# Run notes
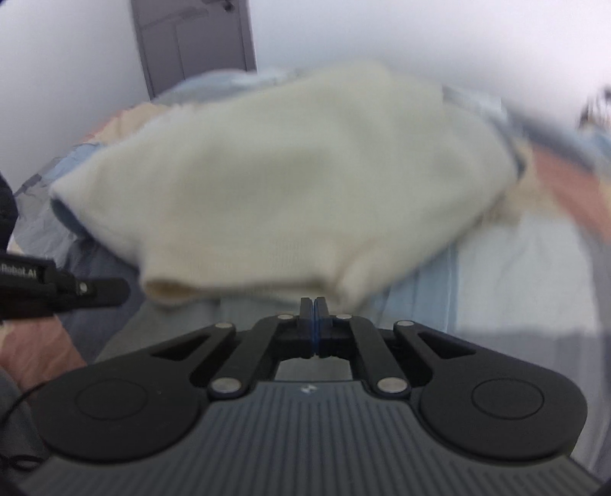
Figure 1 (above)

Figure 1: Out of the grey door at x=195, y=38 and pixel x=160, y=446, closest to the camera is pixel x=160, y=446.
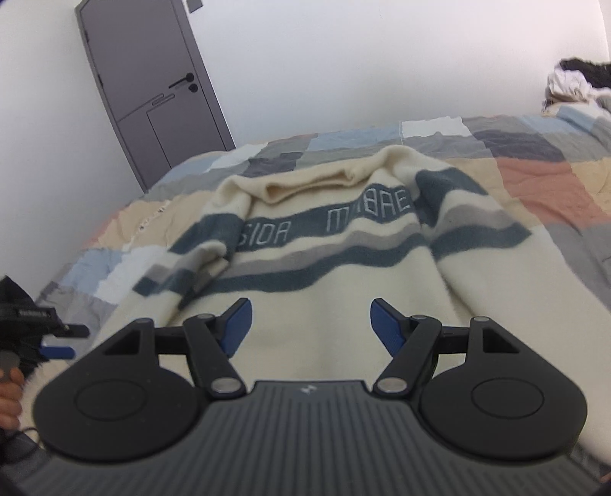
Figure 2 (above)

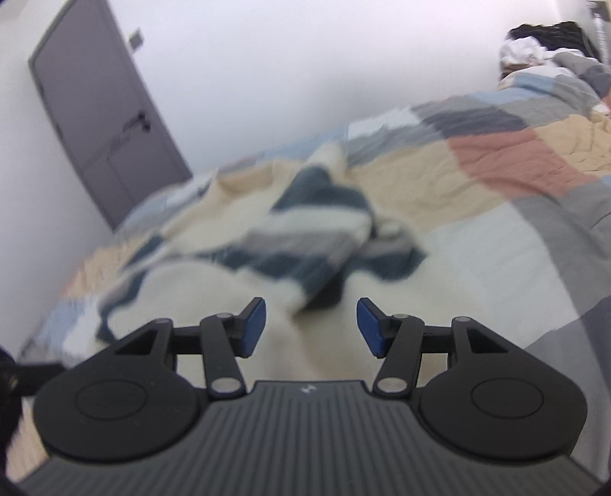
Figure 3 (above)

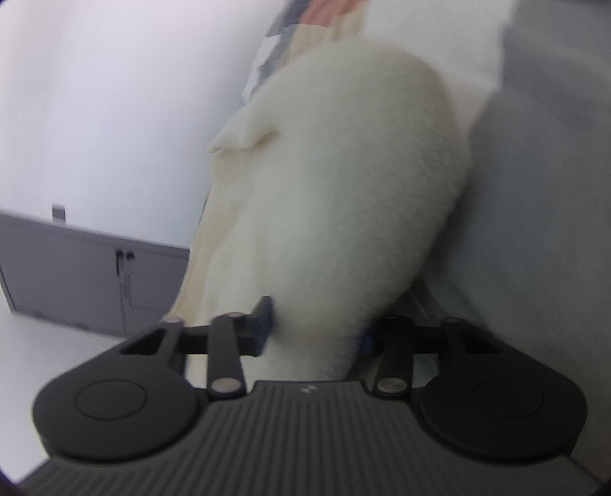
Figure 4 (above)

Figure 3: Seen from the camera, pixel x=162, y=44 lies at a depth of 1034 millimeters.
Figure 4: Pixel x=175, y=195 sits 1285 millimeters from the camera.
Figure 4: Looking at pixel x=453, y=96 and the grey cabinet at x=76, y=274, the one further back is the grey cabinet at x=76, y=274.
